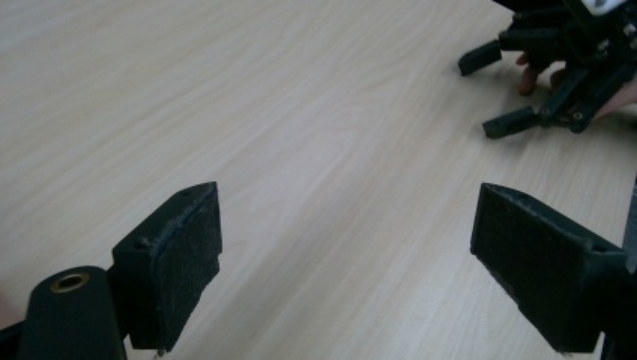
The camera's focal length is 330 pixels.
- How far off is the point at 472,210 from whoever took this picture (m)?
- Somewhere near 0.266 m.
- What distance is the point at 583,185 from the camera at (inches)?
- Roughly 11.7 in.
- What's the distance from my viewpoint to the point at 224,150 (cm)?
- Looks like 25.8 cm.
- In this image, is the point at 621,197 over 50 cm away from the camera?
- No
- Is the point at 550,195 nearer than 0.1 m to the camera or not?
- No
